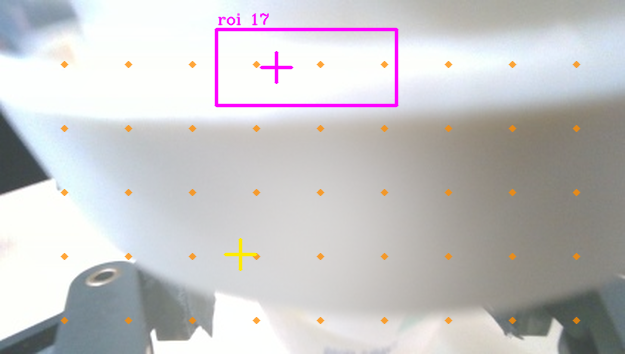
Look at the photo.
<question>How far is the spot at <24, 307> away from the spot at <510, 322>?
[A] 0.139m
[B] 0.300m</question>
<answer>[B]</answer>
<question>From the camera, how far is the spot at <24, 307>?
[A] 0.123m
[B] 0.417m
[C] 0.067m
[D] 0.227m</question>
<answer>[D]</answer>
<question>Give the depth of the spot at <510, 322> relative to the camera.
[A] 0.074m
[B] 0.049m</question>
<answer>[A]</answer>
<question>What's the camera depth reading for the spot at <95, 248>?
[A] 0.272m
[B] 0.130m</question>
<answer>[A]</answer>
